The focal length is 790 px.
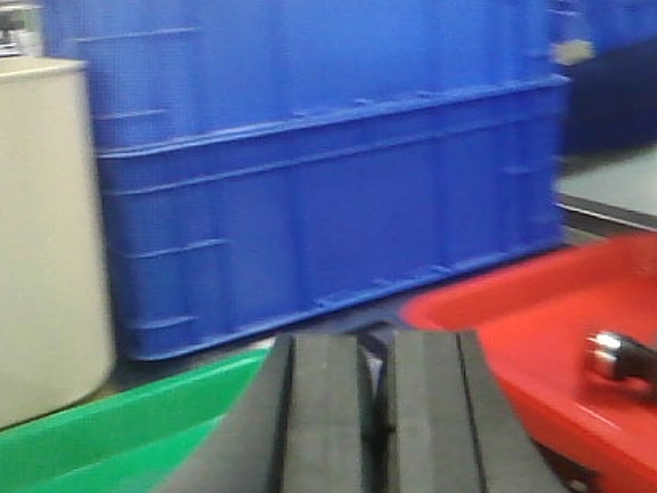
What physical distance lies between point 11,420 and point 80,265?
0.110 m

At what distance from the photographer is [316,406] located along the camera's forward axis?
0.316 ft

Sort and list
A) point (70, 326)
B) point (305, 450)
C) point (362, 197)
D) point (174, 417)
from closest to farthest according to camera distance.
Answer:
point (305, 450), point (174, 417), point (70, 326), point (362, 197)

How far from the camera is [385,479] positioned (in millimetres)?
85

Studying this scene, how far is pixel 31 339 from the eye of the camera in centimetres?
53.5

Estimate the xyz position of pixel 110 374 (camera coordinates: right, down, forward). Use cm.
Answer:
(-16.1, 9.4, 60.6)

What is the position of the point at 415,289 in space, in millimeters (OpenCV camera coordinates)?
(76, 38, 692)

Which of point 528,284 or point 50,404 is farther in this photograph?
point 528,284

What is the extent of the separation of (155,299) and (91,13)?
209 mm

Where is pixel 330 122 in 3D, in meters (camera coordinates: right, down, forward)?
(0.002, -0.099, 0.616)

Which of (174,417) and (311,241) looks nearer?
(174,417)

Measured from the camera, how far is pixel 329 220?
642 millimetres

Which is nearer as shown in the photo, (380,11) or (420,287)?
(380,11)

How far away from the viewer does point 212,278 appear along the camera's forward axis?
60.9 centimetres

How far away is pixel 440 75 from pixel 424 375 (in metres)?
0.586

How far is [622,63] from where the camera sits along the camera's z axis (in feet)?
2.486

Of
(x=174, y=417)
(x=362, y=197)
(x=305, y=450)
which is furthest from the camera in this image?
(x=362, y=197)

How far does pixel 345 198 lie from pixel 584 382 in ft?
0.796

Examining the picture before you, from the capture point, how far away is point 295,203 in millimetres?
625

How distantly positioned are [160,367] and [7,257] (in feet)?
0.484

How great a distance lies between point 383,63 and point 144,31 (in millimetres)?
193

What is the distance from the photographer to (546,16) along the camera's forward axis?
68.7 centimetres

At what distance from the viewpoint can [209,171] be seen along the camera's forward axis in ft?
1.929
